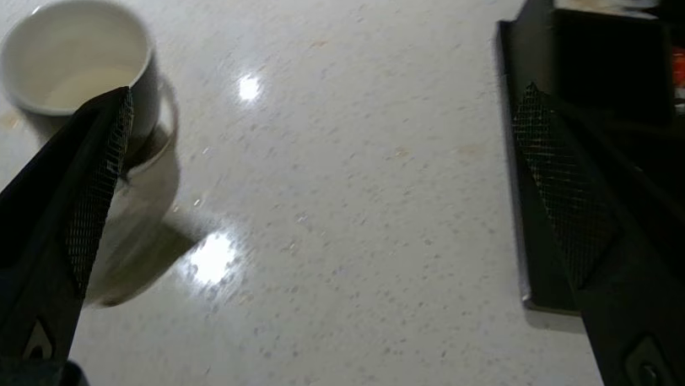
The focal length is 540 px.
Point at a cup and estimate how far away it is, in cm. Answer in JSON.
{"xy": [76, 50], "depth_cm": 36.0}
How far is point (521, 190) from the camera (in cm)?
36.2
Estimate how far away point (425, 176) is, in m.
0.383
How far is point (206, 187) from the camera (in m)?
0.376
